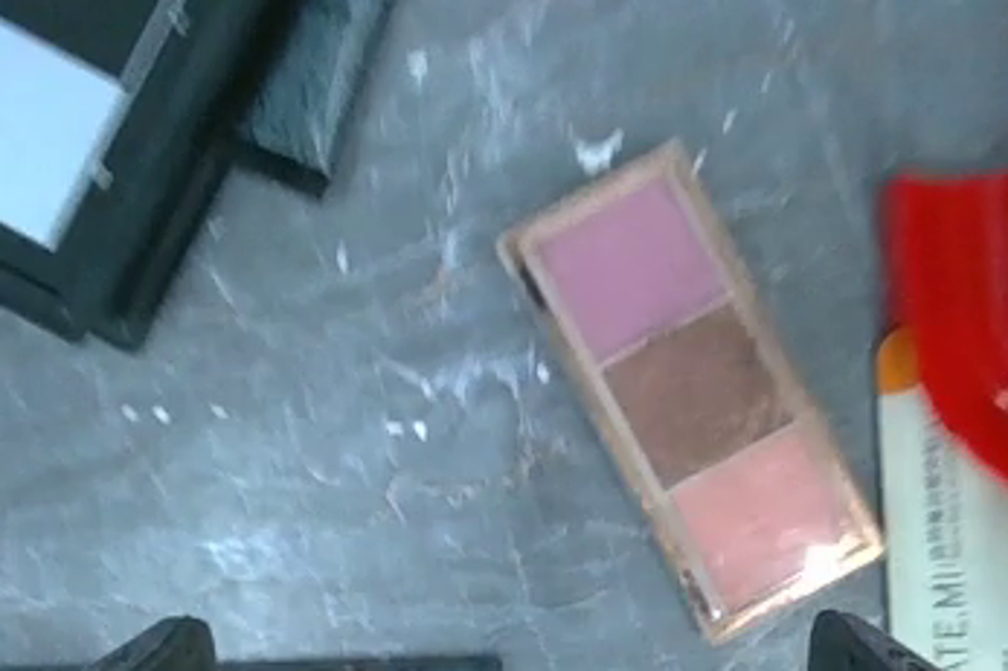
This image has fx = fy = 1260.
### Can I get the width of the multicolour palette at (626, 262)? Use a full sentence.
The multicolour palette at (626, 262) is roughly 4.5 centimeters across.

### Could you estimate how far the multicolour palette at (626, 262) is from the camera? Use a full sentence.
The multicolour palette at (626, 262) is at a depth of 28.4 centimeters.

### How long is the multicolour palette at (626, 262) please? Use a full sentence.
At full length, the multicolour palette at (626, 262) measures close to 10.4 centimeters.

